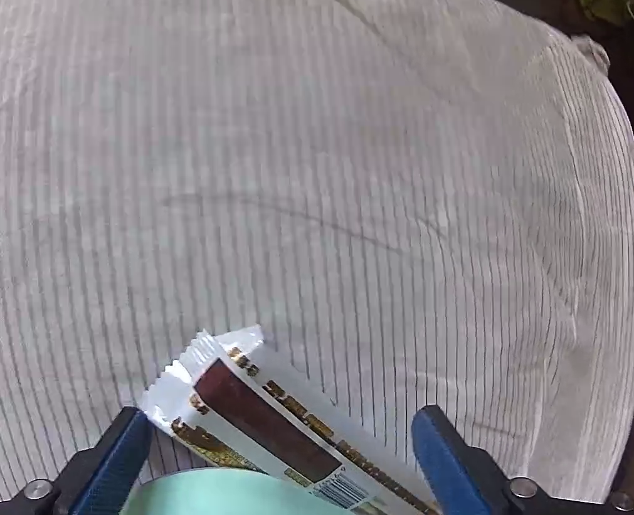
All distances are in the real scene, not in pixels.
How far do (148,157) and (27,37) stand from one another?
0.078m

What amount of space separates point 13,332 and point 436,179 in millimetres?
170

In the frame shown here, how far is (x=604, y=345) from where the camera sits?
0.198 m

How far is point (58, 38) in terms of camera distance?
10.4 cm

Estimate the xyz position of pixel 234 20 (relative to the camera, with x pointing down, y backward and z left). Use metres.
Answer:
(-0.094, -0.128, 0.029)

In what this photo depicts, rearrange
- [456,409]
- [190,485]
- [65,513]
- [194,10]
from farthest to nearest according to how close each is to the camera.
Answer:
[456,409], [194,10], [190,485], [65,513]

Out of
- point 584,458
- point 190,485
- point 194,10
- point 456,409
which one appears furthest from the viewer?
point 584,458

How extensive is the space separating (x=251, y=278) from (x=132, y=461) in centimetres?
6.9

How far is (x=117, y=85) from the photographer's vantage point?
0.113m

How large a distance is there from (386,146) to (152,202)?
0.295ft

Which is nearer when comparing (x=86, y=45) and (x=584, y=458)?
(x=86, y=45)

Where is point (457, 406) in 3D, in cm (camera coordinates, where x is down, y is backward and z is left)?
(6.5, -15.8, -6.5)

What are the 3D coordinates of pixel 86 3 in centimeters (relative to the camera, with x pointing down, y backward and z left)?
(-10.4, -10.8, 8.5)

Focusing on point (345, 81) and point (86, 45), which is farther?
point (345, 81)

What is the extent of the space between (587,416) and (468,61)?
0.226m

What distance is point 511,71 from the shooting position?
17.8cm

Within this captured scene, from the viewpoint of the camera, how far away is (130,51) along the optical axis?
0.376 ft

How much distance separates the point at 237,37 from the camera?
0.422 ft

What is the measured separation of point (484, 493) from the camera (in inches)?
2.61

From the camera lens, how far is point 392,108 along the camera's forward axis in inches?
5.91

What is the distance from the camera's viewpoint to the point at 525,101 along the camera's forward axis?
180 millimetres

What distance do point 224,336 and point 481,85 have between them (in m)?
0.167
